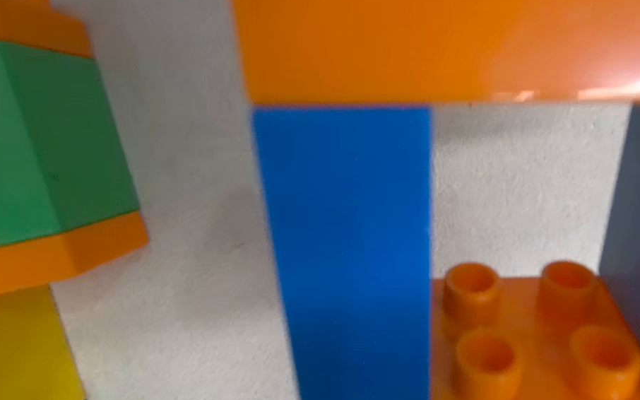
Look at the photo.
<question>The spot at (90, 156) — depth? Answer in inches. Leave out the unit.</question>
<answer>5.2</answer>
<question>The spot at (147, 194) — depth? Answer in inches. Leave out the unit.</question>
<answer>5.7</answer>
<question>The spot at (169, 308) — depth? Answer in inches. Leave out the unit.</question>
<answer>5.9</answer>
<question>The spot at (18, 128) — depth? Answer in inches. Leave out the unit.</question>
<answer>4.6</answer>
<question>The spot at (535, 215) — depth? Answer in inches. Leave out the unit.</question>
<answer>4.9</answer>
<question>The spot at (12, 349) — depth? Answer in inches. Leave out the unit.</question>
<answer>5.5</answer>
